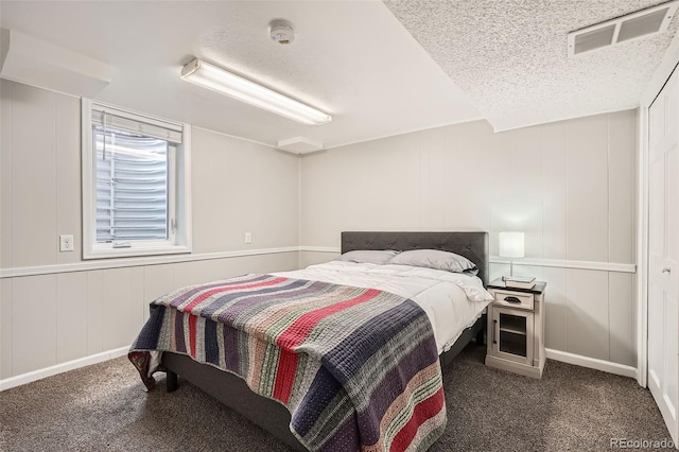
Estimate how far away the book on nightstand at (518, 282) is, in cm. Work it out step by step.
Edge pixels: (502, 280), (535, 282)
Actual size: about 27.7 cm
Apparent size = sqrt((535 - 502)^2 + (282 - 280)^2) = 33 px
Focal length: about 320 px
Depth = focal length * actual size / apparent size = 320 * 27.7 / 33 = 268.6 cm
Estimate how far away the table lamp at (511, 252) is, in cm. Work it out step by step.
Edge pixels: (511, 231), (511, 276)
Actual size: about 38.8 cm
Apparent size = 276 - 231 = 45 px
Depth = focal length * actual size / apparent size = 320 * 38.8 / 45 = 275.9 cm
